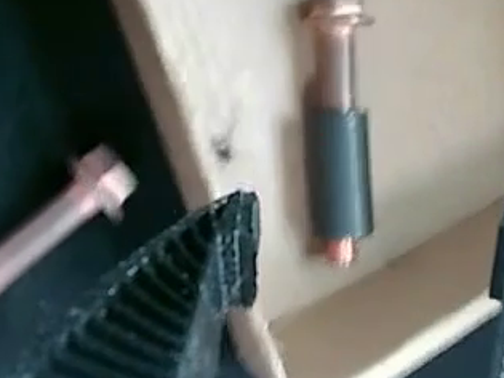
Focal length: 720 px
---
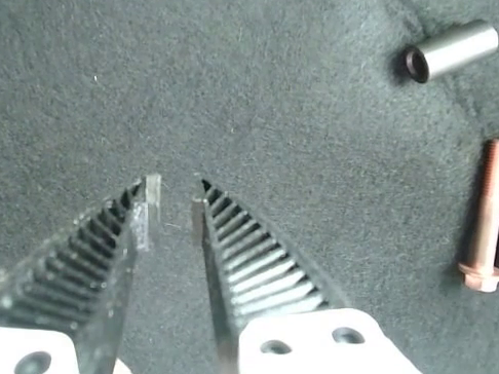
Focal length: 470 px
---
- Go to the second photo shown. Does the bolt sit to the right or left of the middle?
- right
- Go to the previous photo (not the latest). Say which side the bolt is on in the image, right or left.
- left
